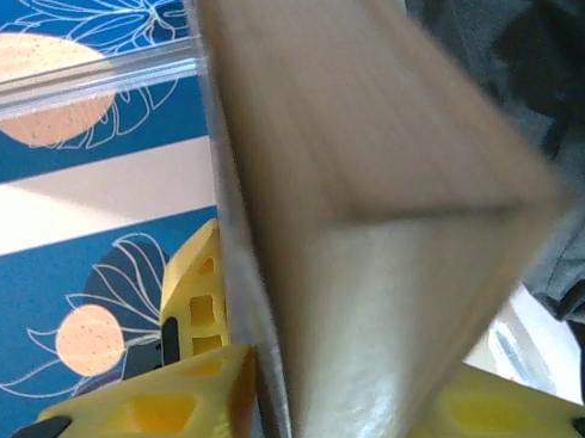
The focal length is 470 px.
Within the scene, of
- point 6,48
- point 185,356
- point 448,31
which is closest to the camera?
point 185,356

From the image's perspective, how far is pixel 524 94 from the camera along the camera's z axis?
0.720 ft

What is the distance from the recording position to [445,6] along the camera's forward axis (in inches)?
9.45

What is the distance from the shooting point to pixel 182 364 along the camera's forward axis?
8.3 centimetres

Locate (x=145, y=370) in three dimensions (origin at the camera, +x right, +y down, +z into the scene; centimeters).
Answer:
(-6.2, 6.4, 20.4)

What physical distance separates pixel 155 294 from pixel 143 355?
1.641 feet

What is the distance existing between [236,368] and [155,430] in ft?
0.050

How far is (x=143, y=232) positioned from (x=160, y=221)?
29mm

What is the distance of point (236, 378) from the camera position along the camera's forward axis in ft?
0.251

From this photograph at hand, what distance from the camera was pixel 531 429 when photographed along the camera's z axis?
6.2cm

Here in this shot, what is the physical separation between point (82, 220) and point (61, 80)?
210 millimetres

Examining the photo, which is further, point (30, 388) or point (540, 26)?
point (30, 388)

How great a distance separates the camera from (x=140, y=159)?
72.1 cm

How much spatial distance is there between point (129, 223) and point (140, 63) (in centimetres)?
24.0

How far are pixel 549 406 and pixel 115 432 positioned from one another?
0.060m

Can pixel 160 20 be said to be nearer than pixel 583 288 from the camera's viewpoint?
No

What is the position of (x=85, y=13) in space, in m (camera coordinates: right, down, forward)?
(-0.258, -0.256, 0.583)

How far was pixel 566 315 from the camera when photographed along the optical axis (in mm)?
303

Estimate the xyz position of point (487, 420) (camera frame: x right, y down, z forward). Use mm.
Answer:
(30, 31, 71)

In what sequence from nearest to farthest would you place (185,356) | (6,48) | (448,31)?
(185,356)
(448,31)
(6,48)

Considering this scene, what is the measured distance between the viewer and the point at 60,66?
69.5 centimetres

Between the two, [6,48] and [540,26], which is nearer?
[540,26]

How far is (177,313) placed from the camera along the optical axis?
0.545 ft
